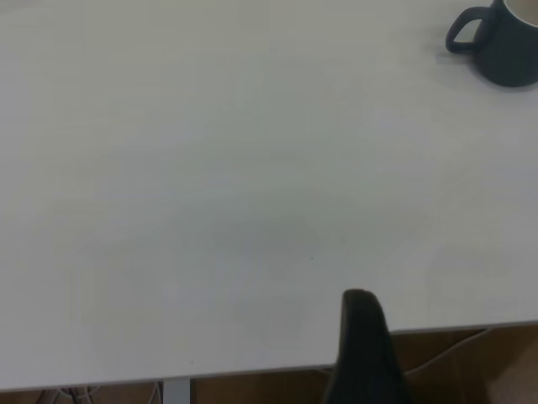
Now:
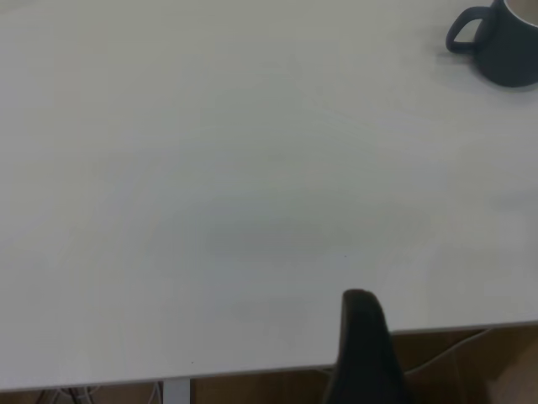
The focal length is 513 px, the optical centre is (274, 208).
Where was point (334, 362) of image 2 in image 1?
on the gripper
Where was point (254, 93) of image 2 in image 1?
[253, 92]
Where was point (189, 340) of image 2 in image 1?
[188, 340]
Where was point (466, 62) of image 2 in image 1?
[467, 62]
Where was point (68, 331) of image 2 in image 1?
[67, 331]
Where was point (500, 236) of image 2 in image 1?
[500, 237]
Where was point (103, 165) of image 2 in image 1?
[102, 165]
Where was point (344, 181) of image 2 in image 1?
[343, 181]
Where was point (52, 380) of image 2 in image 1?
[51, 380]
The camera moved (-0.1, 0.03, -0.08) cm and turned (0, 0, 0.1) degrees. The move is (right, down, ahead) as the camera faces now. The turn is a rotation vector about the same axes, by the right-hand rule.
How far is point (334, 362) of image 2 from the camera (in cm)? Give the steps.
Match in image 1: it moves with the camera, so can't triangulate
Depth ≈ 9.4 cm
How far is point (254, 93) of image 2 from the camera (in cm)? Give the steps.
Match in image 1: (253, 92)
Lens distortion: small
Corrected for the turn = (253, 92) rotated by (0, 0, -0.1) degrees = (253, 92)
Disparity in x = 253 - 254 = -1 px, too small to triangulate
Depth ≈ 57.6 cm
